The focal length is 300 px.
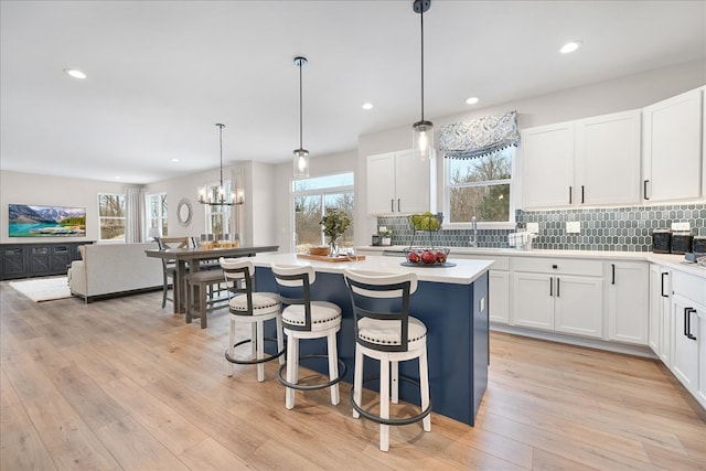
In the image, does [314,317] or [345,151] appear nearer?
[314,317]

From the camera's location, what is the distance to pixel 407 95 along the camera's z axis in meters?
3.60

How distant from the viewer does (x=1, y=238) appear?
25.0ft

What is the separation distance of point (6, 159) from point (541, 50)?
9.58 meters

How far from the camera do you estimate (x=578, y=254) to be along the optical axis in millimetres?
2965

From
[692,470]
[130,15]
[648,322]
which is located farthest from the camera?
[648,322]

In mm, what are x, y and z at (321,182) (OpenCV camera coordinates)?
(-681, -1147, 6594)

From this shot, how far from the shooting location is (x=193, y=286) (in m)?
4.12

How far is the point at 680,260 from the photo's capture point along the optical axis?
2336 mm

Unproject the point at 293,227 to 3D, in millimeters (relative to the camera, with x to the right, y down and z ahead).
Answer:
(-1370, -179, 7066)

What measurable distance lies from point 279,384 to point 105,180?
10.00 m

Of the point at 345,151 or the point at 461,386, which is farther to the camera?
the point at 345,151

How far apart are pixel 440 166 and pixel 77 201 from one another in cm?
1017

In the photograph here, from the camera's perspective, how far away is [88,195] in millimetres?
8977

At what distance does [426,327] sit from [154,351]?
8.96 feet

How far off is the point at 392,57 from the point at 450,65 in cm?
60

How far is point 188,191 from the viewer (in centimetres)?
858

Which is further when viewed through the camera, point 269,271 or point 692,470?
point 269,271

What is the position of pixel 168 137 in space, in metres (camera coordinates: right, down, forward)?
(-3.12, -1.66, 5.13)

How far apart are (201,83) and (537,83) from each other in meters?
3.64

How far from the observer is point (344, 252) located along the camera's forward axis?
2.79m

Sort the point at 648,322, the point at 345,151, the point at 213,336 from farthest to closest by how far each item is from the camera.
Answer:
1. the point at 345,151
2. the point at 213,336
3. the point at 648,322

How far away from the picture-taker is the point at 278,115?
13.9 feet
